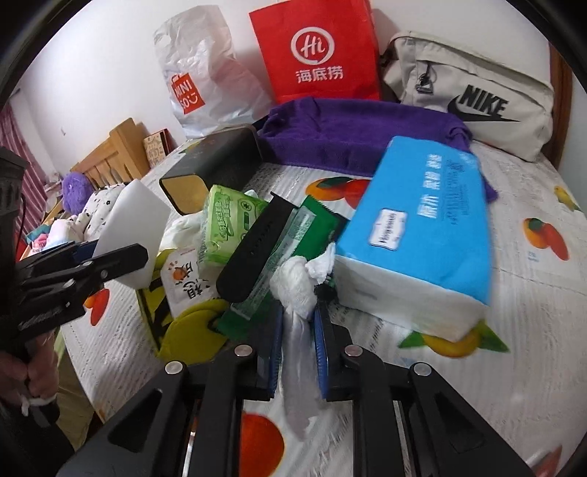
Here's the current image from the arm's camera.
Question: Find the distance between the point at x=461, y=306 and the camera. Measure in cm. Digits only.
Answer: 8.6

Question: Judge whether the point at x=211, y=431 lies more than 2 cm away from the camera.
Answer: yes

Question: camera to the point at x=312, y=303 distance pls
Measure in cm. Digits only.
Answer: 10.5

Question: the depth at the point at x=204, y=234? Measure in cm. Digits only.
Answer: 14.0

